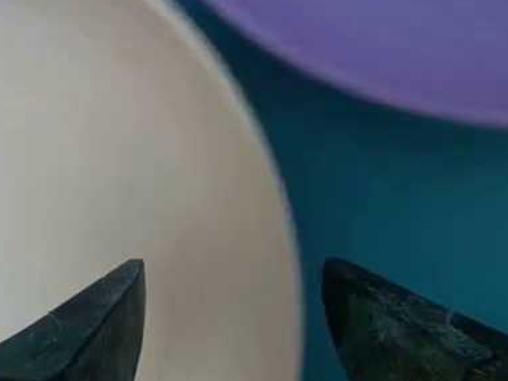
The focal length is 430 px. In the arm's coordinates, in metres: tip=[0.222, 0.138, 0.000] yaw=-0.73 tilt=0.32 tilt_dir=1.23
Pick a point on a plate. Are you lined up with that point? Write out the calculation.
Plate: at (284, 296)
Where the gripper would land: (240, 276)
Offset right in the image ≈ 0.011 m
Offset up in the image ≈ -0.005 m
Image right, in the arm's axes = (cos(yaw), sin(yaw)) = (cos(-0.73), sin(-0.73)) = (0.745, -0.667)
Image up, in the arm's axes = (-sin(yaw), cos(yaw)) = (0.667, 0.745)
Move = offset right × image right + offset up × image up = 0.011 × (0.745, -0.667) + (-0.005) × (0.667, 0.745) = (0.005, -0.011) m
Goal = tip + move = (0.222, 0.138) + (0.005, -0.011) = (0.227, 0.127) m
Length of the move = √(0.005² + (-0.011)²) = 0.012 m
Lined up (within 0.02 m)? 0.012 < 0.02, so yes
